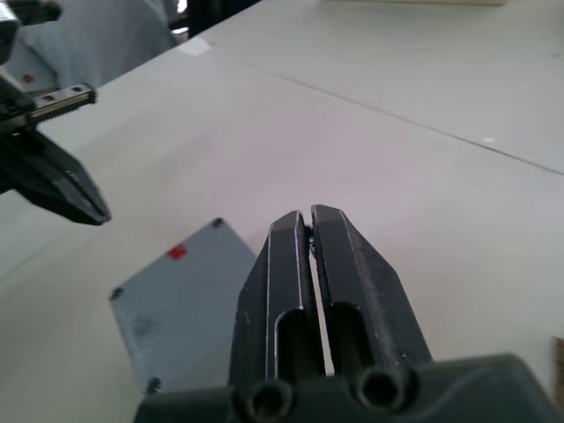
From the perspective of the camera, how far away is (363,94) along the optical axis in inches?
14.49

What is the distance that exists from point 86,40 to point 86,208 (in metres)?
0.874

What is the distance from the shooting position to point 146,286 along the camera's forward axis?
0.164 meters

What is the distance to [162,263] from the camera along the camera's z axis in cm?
17.4

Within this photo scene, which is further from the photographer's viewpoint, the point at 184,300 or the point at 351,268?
the point at 184,300

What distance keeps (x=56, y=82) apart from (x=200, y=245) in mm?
922

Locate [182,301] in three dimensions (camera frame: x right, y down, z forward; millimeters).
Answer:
(-45, 42, 156)

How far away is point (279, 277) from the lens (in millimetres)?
69

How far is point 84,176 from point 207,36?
506 mm

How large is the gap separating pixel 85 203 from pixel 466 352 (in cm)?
20.9

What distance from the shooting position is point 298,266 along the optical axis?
71mm

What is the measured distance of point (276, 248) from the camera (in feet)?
0.252

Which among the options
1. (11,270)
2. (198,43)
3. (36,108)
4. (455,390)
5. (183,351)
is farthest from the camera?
(198,43)

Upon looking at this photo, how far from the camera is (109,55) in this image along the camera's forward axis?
87.8 cm

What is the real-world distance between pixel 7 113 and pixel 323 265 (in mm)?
199

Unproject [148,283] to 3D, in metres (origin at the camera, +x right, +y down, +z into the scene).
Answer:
(-0.064, 0.036, 0.166)

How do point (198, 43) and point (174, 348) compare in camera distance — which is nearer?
point (174, 348)

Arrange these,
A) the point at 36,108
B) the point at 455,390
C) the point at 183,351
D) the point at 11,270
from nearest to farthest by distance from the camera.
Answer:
the point at 455,390 < the point at 183,351 < the point at 36,108 < the point at 11,270

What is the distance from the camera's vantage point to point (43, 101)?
0.197 meters

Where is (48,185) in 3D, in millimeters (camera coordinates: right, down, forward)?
(-117, -12, 171)

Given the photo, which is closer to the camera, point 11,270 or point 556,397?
point 556,397

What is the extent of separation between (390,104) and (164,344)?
30.4 centimetres

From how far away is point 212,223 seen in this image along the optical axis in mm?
194
